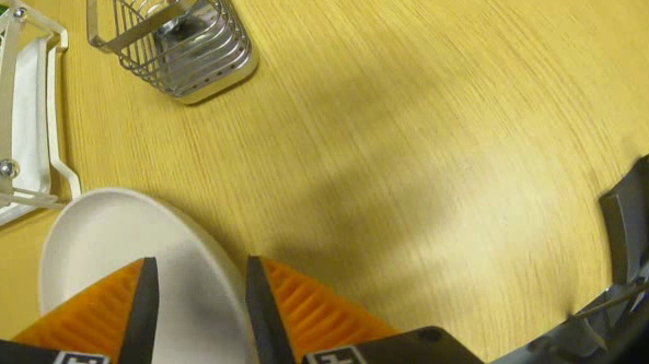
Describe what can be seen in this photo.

A gripper with orange, ribbed fingers is over a pale, round dish on a light wood-grain table. A metal wire basket stands near the top, and part of a white rack or holder shows at the left. Some dark equipment is at the right edge.

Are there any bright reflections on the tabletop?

Yes, a soft bright glare

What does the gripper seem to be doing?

Reaching around the dish's rim, perhaps to grasp it

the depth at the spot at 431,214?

About 18.5 centimeters.

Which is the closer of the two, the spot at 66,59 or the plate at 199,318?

The plate at 199,318.

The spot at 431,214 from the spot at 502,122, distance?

About 7.0 centimeters.

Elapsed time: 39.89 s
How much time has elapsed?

39.89 s

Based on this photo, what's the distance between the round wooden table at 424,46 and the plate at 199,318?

About 22.7 centimeters.

